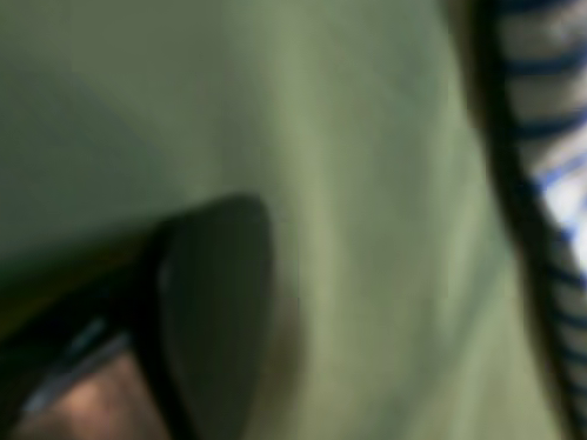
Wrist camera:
The distance from the camera to the spot at x=212, y=41 comes out to 12.2 cm.
The camera is separated from the spot at x=580, y=431 by 22.8 cm.
Of the two, the spot at x=379, y=164 and the spot at x=124, y=91, the one nearest the camera is the spot at x=124, y=91.
The range from the camera to the spot at x=308, y=165 is 13.7 cm.
